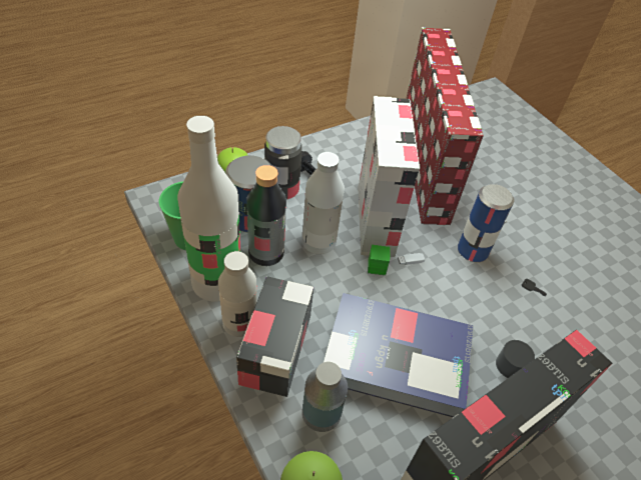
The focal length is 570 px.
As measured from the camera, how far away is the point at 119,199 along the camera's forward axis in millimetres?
1971

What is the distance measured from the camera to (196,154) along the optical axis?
667 millimetres

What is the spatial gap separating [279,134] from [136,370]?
93.6 centimetres

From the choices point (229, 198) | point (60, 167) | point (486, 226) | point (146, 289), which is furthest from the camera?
point (60, 167)

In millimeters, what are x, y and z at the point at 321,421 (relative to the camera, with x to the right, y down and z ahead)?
(1, 226, 713)

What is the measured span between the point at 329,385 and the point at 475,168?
0.601m

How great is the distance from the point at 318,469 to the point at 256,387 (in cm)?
15.9

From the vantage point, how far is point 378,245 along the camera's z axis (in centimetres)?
90.1

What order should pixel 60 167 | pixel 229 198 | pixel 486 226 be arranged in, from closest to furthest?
pixel 229 198 < pixel 486 226 < pixel 60 167

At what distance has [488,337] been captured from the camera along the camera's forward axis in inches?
33.45

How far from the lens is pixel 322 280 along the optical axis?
895 mm

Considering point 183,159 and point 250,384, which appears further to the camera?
point 183,159

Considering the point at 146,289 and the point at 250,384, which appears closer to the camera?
the point at 250,384

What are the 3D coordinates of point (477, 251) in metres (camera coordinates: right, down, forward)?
(0.250, 0.018, 0.916)

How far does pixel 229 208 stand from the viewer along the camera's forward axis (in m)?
0.725

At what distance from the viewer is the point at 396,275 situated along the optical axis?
912 mm

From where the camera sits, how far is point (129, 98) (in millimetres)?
2336

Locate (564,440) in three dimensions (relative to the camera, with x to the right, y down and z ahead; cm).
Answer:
(32.1, 26.4, 75.5)

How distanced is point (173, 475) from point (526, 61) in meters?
1.706

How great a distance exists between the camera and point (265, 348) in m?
0.724

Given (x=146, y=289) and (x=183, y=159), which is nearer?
(x=146, y=289)

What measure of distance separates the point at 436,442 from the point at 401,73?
5.579ft

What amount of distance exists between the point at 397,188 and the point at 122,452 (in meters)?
1.042
